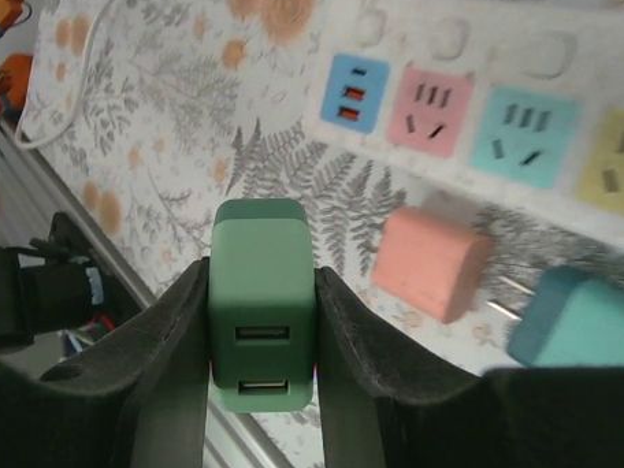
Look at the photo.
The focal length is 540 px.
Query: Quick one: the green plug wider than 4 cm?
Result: No.
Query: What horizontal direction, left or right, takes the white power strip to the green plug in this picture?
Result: Left.
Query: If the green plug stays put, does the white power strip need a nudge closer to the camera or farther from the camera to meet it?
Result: Closer.
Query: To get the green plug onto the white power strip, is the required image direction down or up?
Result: Up.
